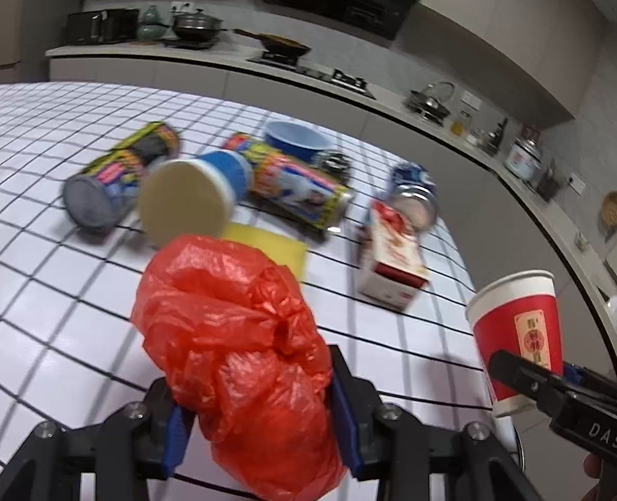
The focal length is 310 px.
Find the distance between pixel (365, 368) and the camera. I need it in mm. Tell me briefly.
The camera sees pixel (365, 368) at a depth of 195 mm.

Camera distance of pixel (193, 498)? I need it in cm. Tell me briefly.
From where the picture was taken, pixel (193, 498) is about 10.2 cm away.

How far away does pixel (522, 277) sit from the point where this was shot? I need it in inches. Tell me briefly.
In camera coordinates, pixel (522, 277) has a depth of 6.6 in.

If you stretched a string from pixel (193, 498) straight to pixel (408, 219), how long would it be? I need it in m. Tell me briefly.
The 3D distance between pixel (193, 498) and pixel (408, 219) comes to 0.306 m.

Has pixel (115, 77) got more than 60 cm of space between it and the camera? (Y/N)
Y

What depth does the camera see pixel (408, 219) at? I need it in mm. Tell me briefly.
The distance from the camera to pixel (408, 219) is 320 mm.

